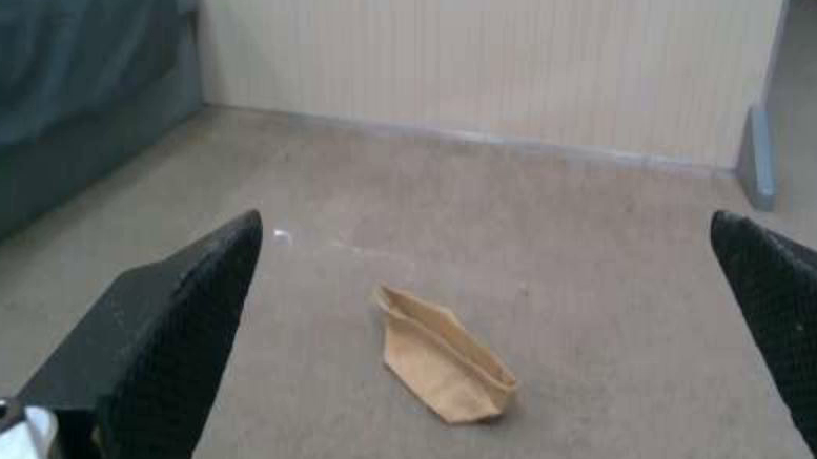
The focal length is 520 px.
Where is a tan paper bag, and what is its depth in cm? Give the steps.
Pixel: (451, 371)
Endpoints: (375, 294), (497, 416)
Apparent size = √((497 - 375)² + (416 - 294)²) = 173 px
True size ≈ 20.5 cm
Depth = focal length · true size / apparent size = 520 · 20.5 / 173 = 61.6 cm
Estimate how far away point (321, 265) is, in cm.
75.2
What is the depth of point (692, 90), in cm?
101.2
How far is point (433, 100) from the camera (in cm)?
113.9
